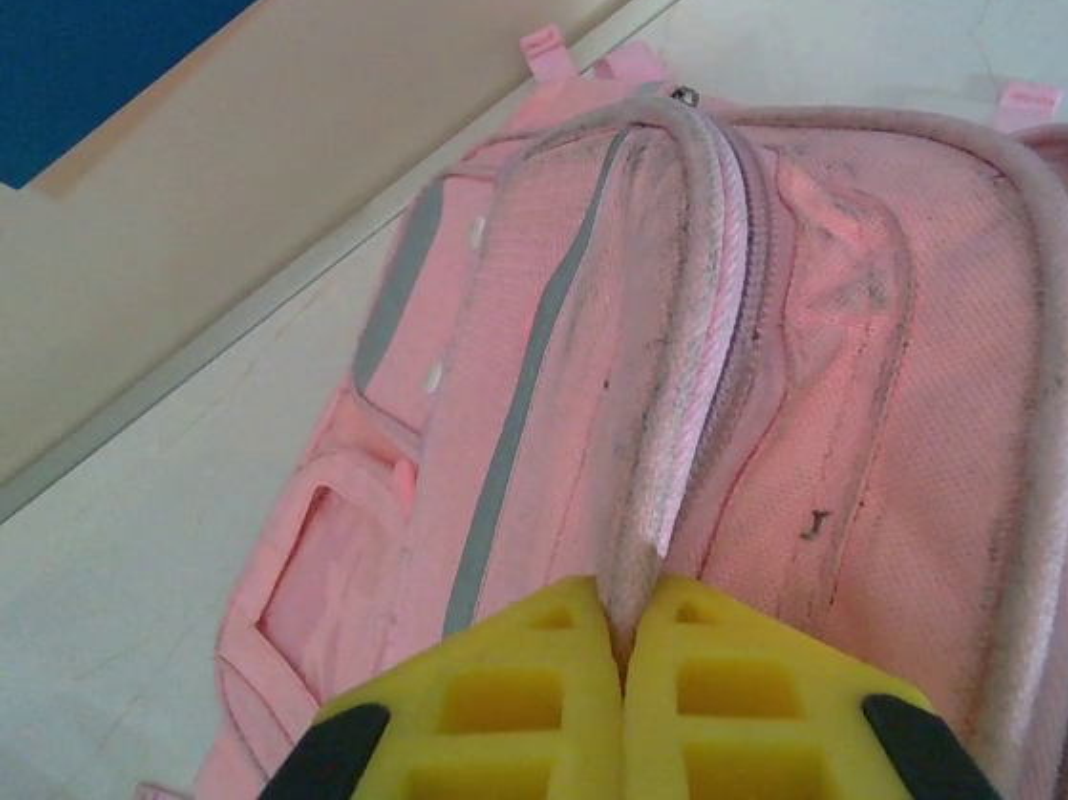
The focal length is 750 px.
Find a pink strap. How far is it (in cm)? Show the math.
Location: (545, 50)
Endpoints: (537, 30), (557, 80)
Apparent size = √((557 - 537)² + (80 - 30)²) = 54 px
True size ≈ 3.4 cm
Distance = focal length · true size / apparent size = 750 · 3.4 / 54 = 47.2 cm
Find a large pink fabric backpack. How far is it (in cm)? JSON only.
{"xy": [872, 371], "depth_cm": 11.0}
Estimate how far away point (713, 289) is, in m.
0.09
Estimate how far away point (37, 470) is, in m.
0.48
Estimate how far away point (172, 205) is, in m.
0.41
